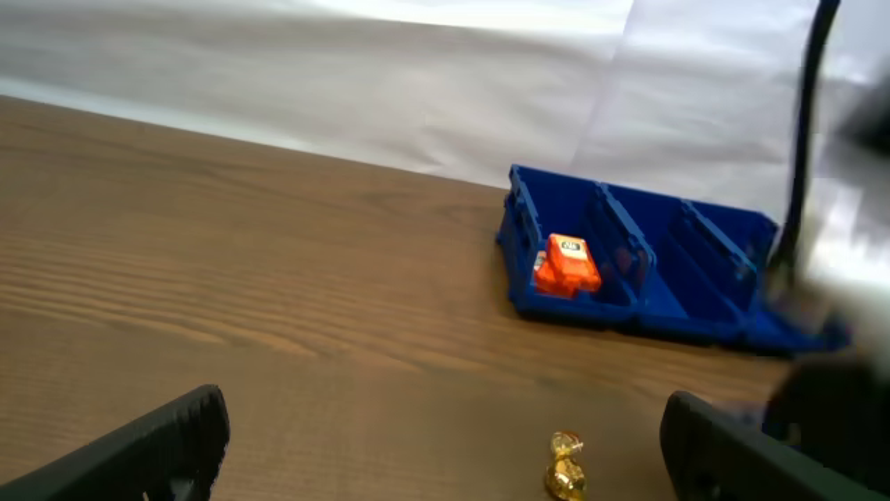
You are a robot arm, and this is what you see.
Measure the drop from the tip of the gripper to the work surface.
The drop is 16.3 cm.

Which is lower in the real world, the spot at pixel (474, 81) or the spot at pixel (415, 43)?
The spot at pixel (474, 81) is lower.

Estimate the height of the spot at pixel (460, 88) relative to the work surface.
Its height is 12.1 cm.

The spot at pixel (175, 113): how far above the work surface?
Its height is 2.1 cm.

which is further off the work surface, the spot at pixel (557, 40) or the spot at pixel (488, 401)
It's the spot at pixel (557, 40).

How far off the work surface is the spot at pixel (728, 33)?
It's 24.7 cm up.

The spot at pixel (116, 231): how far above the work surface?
Its height is 0.0 cm.

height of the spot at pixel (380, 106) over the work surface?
It's 8.0 cm up.

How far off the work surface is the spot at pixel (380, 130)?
It's 4.9 cm up.

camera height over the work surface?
The camera is at 24.3 cm.

